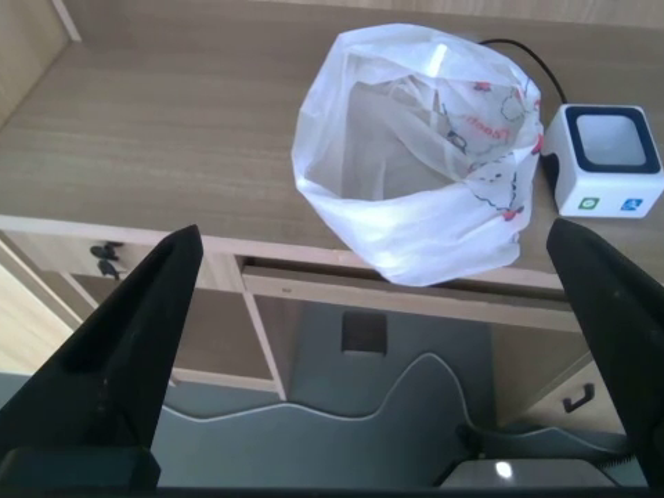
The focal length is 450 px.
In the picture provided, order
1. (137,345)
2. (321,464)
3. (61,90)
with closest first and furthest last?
(137,345) → (61,90) → (321,464)

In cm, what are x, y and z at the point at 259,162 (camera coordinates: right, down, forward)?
(-8.5, -10.1, 53.6)

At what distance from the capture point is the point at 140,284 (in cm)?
10.2

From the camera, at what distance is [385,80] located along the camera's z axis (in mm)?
568

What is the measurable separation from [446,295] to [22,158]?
0.531 metres

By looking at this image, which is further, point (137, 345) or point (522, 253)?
point (522, 253)

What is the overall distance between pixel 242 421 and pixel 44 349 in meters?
0.445

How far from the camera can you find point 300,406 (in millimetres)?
1070

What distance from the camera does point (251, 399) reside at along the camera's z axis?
108.3 cm

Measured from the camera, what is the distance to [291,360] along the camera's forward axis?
104.4 centimetres

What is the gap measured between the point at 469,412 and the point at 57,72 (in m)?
1.032

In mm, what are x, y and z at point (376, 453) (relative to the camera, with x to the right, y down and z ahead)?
(101, 458, 1009)

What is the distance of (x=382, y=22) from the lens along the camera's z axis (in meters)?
0.718

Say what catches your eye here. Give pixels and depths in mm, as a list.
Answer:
- white barcode scanner (607, 158): 470 mm
- white plastic shopping bag (421, 152): 541 mm

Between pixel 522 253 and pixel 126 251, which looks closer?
pixel 522 253

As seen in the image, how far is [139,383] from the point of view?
0.296 ft

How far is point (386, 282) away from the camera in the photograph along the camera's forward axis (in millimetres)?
566

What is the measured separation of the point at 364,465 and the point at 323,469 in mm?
92
